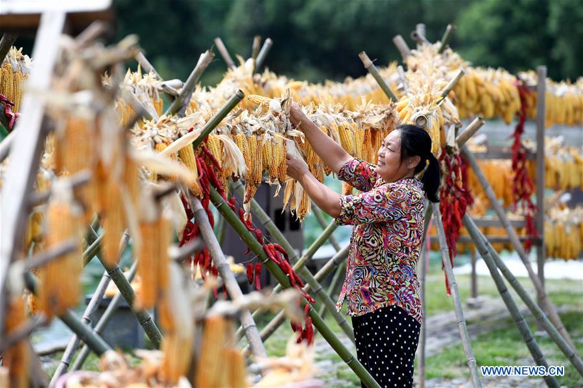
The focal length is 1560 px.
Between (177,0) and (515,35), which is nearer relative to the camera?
(515,35)

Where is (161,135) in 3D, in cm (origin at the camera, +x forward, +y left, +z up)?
(555, 46, 21)

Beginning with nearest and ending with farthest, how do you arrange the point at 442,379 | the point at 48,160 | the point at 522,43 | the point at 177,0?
the point at 48,160, the point at 442,379, the point at 522,43, the point at 177,0

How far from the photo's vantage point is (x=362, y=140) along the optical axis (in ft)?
26.3

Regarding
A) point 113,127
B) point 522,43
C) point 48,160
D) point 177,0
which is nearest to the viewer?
point 113,127

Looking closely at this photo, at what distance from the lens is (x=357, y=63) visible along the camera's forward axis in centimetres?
6328

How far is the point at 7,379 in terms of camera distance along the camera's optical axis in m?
3.41

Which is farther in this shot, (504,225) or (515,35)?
(515,35)

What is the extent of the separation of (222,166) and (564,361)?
6162 mm

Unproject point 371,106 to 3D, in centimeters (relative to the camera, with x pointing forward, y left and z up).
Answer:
(827, -43, 46)

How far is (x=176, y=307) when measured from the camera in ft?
10.5

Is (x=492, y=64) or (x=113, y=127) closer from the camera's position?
(x=113, y=127)

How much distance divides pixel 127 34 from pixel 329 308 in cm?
5294

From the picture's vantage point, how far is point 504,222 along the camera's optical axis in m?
11.1

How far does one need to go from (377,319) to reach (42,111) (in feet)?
11.1

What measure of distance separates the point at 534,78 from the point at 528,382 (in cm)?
404

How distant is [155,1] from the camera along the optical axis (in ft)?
201

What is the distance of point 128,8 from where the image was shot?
200ft

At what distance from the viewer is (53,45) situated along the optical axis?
3332 mm

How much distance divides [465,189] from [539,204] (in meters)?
4.43

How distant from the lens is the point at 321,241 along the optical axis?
8617 millimetres

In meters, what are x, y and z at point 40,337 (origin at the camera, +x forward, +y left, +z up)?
(13.85, 2.23, -1.28)

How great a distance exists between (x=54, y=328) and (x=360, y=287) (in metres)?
8.47
